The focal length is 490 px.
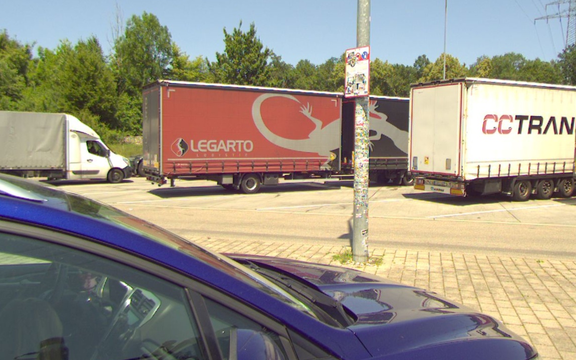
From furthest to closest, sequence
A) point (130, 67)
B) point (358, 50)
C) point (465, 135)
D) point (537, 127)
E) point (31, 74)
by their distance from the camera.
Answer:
1. point (31, 74)
2. point (130, 67)
3. point (537, 127)
4. point (465, 135)
5. point (358, 50)

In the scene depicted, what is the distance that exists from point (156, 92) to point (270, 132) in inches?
182

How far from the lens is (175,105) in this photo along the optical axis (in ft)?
57.4

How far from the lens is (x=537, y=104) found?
17450 mm

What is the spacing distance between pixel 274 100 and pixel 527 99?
9.26 m

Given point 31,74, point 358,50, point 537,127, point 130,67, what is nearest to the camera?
point 358,50

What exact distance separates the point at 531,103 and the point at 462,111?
346cm

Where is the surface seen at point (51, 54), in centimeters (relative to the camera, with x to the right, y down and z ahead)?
(-2030, -1040, 4252)

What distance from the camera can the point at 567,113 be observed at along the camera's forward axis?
18.5m

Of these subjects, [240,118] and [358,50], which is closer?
[358,50]

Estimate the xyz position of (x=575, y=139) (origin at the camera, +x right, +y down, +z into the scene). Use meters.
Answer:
(9.52, -1.29, 16.13)

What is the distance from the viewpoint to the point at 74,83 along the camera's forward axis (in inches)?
1434

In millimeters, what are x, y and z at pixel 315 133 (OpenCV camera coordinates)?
(1150, -1868, 20516)

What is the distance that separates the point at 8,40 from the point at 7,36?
16.3ft

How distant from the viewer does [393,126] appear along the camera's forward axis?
22.6m

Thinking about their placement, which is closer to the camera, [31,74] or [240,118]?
[240,118]

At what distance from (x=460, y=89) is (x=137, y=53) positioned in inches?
1303

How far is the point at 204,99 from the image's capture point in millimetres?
18012

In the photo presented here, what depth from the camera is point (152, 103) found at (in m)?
17.5

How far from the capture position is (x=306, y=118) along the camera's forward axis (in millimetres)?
20235

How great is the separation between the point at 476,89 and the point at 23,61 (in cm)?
4255

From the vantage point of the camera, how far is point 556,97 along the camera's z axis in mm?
17943

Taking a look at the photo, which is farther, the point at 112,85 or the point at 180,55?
the point at 112,85
